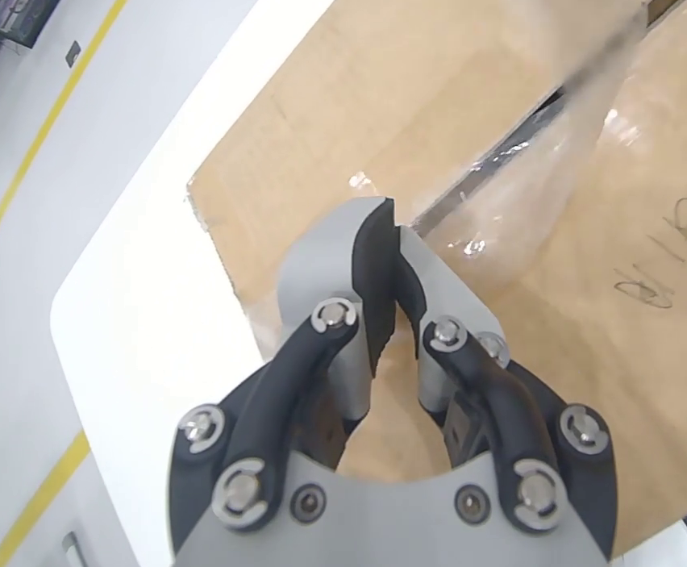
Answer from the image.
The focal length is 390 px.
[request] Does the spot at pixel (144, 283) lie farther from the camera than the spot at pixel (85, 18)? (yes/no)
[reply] no
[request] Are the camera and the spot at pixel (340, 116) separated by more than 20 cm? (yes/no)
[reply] no
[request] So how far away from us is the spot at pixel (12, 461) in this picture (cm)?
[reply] around 205 cm
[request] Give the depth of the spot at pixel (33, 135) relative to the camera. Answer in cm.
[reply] around 211 cm
